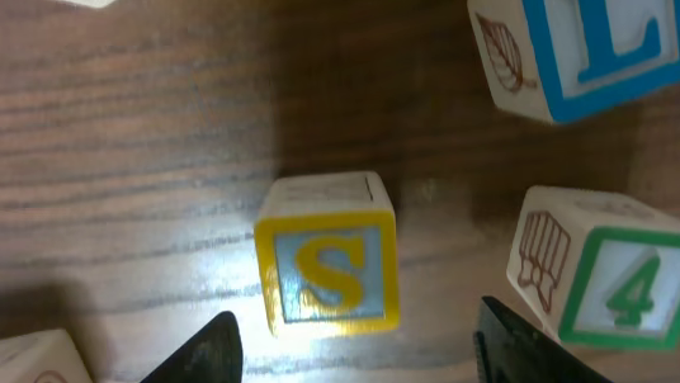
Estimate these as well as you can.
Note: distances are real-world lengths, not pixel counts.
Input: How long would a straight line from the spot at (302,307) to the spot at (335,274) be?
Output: 1.1 cm
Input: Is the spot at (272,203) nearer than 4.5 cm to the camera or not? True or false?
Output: false
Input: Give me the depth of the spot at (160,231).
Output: 11.8 cm
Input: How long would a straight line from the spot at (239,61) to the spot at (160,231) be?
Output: 5.3 cm
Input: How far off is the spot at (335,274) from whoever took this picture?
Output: 8.9 cm
